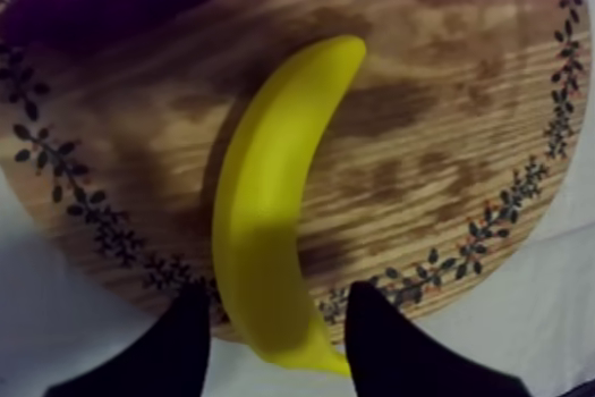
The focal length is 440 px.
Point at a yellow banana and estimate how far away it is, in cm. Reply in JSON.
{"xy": [271, 216], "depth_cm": 16.5}
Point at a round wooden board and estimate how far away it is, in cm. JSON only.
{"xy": [436, 124], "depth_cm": 20.8}
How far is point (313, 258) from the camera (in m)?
0.21
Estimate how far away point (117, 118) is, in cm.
18.0
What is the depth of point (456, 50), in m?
0.20
